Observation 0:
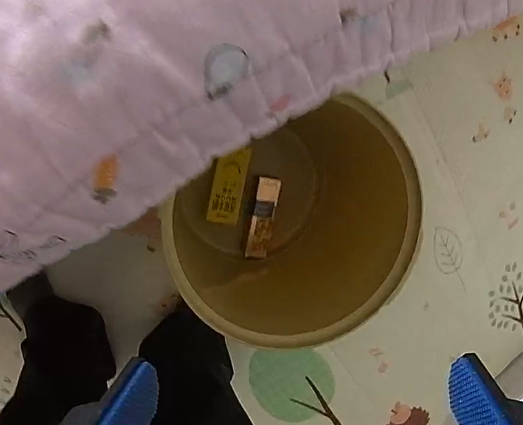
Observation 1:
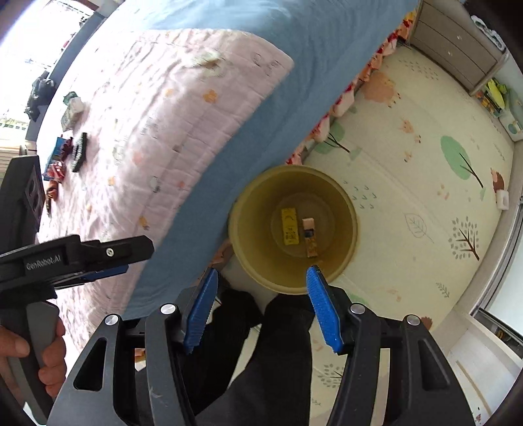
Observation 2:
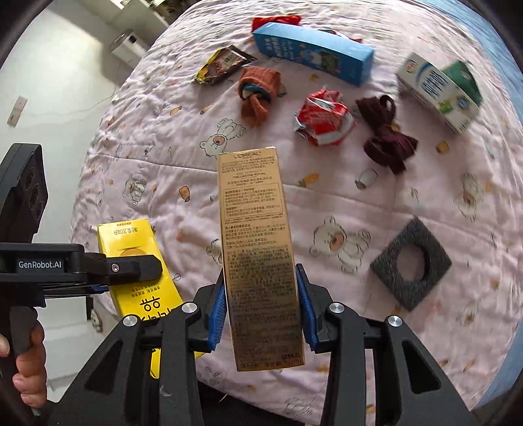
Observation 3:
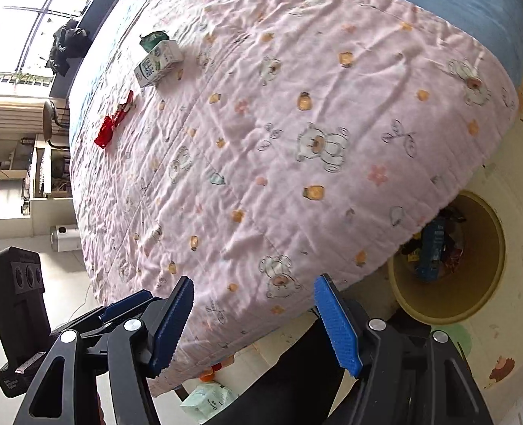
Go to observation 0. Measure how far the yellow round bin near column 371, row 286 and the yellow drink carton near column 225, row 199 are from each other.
I'd say 0.265 m.
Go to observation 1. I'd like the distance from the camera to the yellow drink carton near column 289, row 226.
0.657 m, roughly.
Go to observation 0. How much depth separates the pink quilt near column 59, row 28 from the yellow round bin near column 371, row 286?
0.367 m farther.
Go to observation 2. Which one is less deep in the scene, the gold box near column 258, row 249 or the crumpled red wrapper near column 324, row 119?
Closer: the gold box
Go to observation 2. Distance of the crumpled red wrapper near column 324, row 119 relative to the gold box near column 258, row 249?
0.125 m
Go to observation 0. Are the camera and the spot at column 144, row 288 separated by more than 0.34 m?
Yes
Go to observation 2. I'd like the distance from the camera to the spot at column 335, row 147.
I'd say 0.197 m.
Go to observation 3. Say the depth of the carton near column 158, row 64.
I'd estimate 0.343 m.
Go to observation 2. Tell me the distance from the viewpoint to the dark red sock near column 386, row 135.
That's 0.162 m.
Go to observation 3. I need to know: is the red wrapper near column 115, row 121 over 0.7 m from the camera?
No
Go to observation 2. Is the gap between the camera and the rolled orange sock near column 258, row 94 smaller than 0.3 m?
Yes
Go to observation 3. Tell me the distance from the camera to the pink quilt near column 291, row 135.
About 0.248 m.
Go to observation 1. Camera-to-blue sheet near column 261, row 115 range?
Depth: 0.262 m.
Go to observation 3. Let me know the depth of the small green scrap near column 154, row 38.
Roughly 0.325 m from the viewpoint.
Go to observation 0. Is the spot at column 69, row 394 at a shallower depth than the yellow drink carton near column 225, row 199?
Yes
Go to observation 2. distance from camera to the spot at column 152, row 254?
About 0.139 m.
